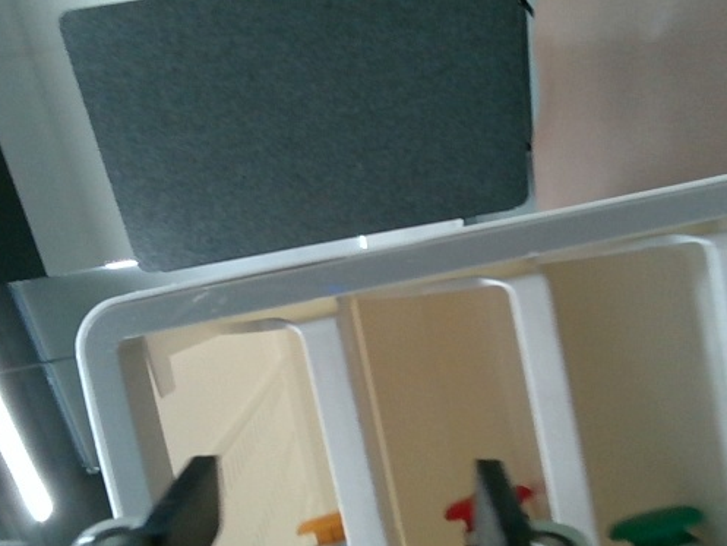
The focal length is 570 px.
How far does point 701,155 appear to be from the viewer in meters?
0.324

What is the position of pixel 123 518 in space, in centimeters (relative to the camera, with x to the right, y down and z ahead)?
(-7.1, 7.3, 16.7)

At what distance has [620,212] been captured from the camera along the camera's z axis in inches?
6.68

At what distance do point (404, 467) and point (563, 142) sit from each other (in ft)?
1.260

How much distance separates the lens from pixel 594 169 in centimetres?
46.4

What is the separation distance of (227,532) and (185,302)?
106 millimetres

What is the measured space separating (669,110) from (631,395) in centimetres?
21.7

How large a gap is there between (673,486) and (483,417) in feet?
0.277

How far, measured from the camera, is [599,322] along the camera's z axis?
0.671ft

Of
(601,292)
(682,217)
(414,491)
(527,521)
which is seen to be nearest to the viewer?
(527,521)

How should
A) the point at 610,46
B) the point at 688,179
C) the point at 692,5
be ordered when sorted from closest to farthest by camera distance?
the point at 692,5
the point at 688,179
the point at 610,46

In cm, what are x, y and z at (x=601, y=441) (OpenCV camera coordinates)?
(9.2, 6.5, 21.3)

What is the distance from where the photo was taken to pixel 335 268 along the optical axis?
0.568 feet

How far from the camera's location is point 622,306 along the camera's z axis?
20.6 cm

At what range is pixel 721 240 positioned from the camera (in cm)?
17.7

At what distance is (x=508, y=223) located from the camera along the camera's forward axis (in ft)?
0.557

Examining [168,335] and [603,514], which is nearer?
[168,335]

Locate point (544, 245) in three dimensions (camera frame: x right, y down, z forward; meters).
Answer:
(0.055, -0.008, 0.171)

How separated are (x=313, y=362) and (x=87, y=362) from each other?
2.59 inches

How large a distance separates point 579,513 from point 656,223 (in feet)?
0.311

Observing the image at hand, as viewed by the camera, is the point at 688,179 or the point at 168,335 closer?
the point at 168,335

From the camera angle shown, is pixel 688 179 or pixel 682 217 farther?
pixel 688 179

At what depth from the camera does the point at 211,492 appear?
0.152 metres
